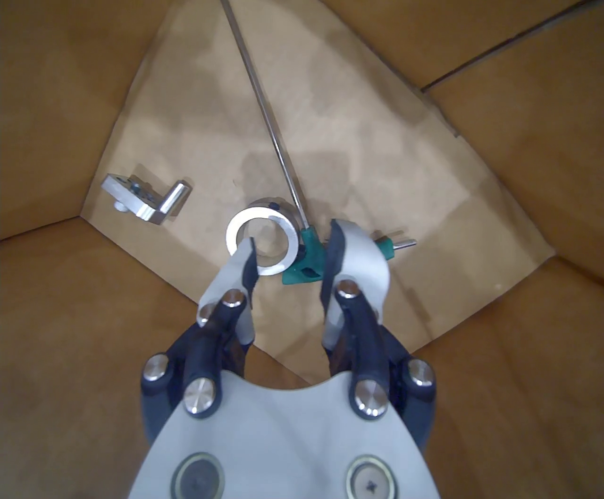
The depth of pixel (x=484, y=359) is 0.139 m.
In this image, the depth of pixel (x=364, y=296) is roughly 0.085 m.
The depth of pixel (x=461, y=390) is 0.138 m.
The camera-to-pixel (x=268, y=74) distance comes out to 0.127 m.
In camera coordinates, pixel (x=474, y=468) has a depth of 0.104 m.
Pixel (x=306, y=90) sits 0.128 m from the camera.
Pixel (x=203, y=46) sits 0.125 m from the camera.
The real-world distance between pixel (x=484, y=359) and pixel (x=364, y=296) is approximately 0.129 m.
